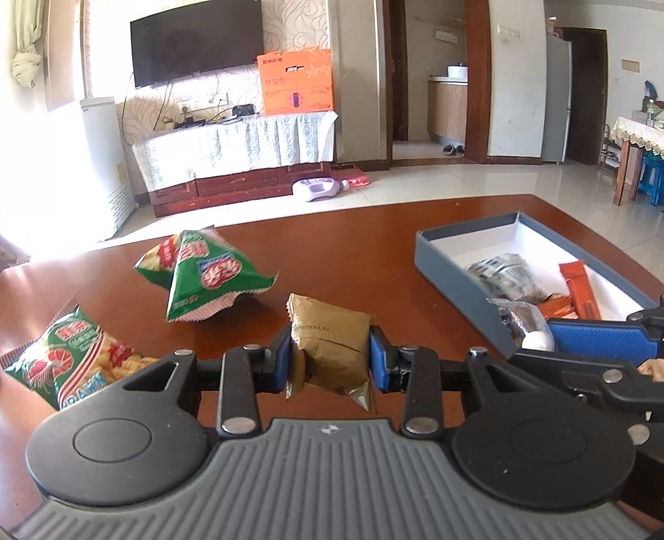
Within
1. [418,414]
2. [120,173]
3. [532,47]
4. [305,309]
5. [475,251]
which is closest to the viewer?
[418,414]

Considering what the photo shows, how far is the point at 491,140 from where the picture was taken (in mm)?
2440

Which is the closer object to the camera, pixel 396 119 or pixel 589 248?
pixel 589 248

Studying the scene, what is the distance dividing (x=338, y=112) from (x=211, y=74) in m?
0.957

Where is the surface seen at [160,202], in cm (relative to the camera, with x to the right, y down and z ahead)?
(-109.6, -36.5, 175.3)

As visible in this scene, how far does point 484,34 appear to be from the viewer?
6.248 ft

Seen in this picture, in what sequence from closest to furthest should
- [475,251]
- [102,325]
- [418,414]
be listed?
[418,414] → [102,325] → [475,251]

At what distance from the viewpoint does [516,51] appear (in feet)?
6.621

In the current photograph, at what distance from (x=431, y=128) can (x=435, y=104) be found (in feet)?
1.094

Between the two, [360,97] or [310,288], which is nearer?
[310,288]

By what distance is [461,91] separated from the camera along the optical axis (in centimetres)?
265.3

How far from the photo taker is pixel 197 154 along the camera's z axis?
5.394 ft

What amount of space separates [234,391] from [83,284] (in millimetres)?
418

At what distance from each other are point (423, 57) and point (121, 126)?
3.302 metres

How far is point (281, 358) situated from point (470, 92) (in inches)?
119.33

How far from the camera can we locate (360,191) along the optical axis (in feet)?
6.148

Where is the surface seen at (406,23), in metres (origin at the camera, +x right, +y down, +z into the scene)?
(0.887, -2.773, 2.802)

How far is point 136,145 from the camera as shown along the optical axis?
152.8 centimetres

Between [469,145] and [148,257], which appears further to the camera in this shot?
[469,145]

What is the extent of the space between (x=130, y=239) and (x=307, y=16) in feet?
6.125

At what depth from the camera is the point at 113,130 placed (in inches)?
63.08

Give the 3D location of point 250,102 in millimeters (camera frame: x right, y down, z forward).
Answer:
(-566, -1095, 1925)

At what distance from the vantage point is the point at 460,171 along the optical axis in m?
2.284
